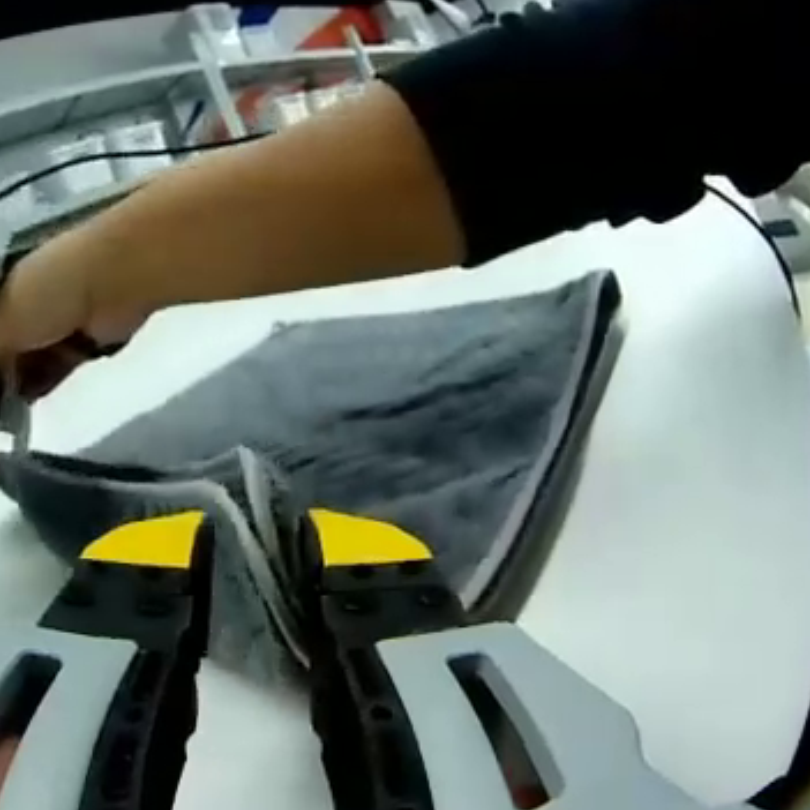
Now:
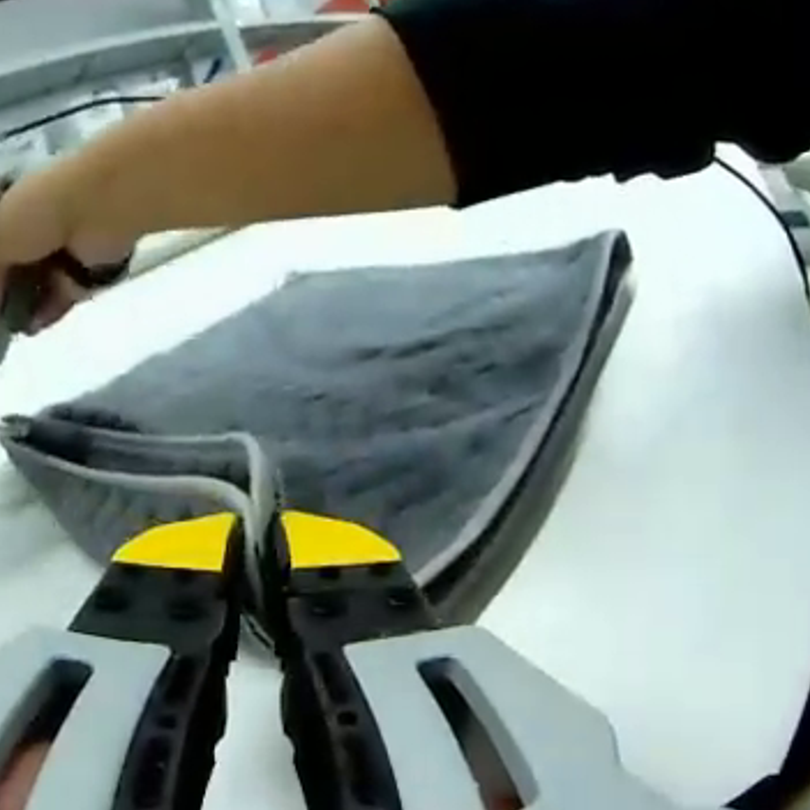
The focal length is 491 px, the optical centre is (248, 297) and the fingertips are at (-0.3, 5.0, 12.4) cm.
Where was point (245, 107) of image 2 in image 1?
[256, 178]
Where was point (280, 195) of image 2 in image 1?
[292, 265]
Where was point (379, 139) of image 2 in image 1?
[388, 206]
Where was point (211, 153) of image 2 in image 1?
[221, 226]
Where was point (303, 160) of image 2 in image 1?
[314, 230]
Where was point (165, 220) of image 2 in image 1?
[176, 296]
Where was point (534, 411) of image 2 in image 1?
[522, 475]
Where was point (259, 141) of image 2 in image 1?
[271, 213]
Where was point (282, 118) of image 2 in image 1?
[293, 189]
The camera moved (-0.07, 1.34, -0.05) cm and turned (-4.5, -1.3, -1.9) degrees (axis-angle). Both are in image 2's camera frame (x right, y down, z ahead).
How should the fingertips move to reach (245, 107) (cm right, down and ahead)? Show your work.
Same point in image 1: (256, 178)
Lens distortion: too large to triangulate
Depth by eye ≈ 19.5 cm
Right of the camera ≈ -0.1 cm
Down from the camera ≈ -8.0 cm
Offset = (right, down, depth) - fingertips = (-0.1, -8.0, 19.5) - (-0.3, 5.0, 12.4) = (0.2, -13.0, 7.1) cm
If I closed now, would that point be between the fingertips? no
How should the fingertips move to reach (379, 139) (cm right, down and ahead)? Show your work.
Same point in image 1: (388, 206)
Lens distortion: too large to triangulate
Depth by eye ≈ 18.3 cm
Right of the camera ≈ 5.2 cm
Down from the camera ≈ -6.3 cm
Offset = (right, down, depth) - fingertips = (5.2, -6.3, 18.3) - (-0.3, 5.0, 12.4) = (5.5, -11.3, 5.9) cm
If I closed now, would that point be between the fingertips? no
